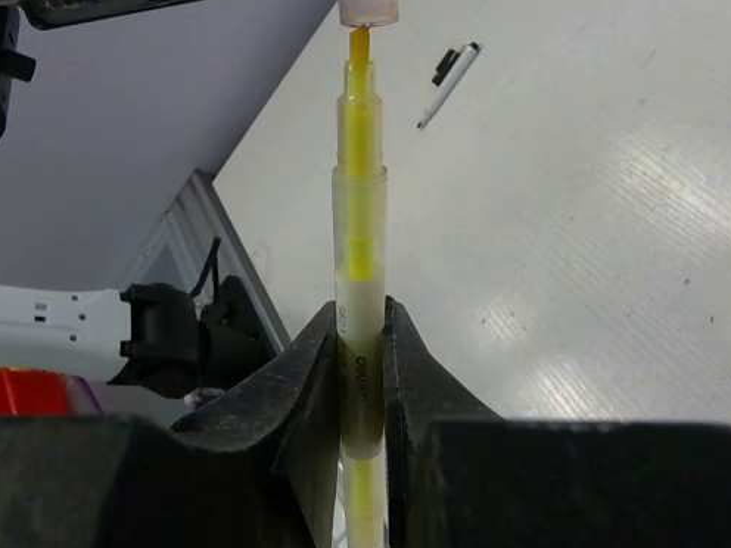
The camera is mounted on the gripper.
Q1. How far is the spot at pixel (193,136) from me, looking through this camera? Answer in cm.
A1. 74.1cm

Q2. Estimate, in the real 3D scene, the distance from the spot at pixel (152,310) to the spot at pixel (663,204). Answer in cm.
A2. 40.3cm

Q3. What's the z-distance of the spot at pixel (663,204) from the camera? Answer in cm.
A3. 36.2cm

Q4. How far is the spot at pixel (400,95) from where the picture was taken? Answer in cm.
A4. 54.8cm

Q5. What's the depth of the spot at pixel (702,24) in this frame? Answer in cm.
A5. 36.8cm

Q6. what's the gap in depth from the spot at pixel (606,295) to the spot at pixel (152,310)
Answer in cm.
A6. 12.2cm

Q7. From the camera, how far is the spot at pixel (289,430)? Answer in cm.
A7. 7.5cm

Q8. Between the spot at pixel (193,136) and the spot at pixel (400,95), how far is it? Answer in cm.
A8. 31.9cm

